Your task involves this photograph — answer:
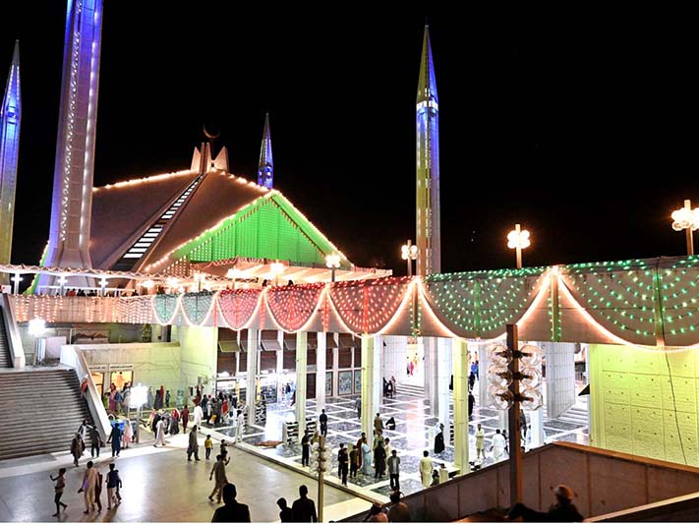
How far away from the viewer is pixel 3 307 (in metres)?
22.2

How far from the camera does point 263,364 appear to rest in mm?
25295

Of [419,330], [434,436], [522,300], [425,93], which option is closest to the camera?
[522,300]

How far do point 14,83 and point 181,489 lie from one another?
39875 millimetres

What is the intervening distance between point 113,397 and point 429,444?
40.8ft

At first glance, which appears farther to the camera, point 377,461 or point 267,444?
point 267,444

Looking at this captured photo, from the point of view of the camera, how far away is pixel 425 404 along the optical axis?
2423cm

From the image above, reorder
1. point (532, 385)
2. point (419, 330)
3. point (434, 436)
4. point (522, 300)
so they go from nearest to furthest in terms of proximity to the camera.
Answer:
point (532, 385)
point (522, 300)
point (419, 330)
point (434, 436)

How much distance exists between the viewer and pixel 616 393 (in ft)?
36.7

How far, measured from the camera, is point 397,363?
30.8 m

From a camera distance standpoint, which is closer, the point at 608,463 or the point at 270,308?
the point at 608,463

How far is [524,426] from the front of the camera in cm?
1670

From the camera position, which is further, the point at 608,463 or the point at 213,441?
the point at 213,441

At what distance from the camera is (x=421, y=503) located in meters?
8.93

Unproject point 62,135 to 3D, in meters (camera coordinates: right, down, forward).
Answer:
(-16.30, -7.20, 29.81)

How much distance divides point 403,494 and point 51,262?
1003 inches

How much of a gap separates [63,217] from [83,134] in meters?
4.84

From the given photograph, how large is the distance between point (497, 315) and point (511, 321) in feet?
1.04

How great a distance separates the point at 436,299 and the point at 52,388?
47.8 ft

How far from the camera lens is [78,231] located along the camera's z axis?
29.5 metres

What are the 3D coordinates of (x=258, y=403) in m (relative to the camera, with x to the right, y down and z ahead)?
(-3.70, 5.74, 21.08)

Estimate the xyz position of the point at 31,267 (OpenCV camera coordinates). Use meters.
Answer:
(-14.11, 0.26, 23.36)

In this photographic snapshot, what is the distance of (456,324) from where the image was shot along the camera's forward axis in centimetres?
1069
